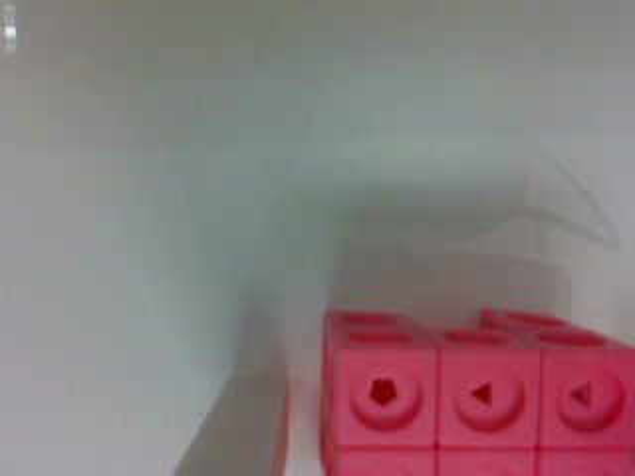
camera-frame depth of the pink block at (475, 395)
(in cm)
12 cm.
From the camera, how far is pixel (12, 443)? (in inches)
Pixel (12, 443) sits about 6 in away.
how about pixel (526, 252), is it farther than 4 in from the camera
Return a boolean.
true
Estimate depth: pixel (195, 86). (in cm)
14 cm or so.
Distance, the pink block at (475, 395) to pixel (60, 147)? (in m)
They're about 0.11 m apart.
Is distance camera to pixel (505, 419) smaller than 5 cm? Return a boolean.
false
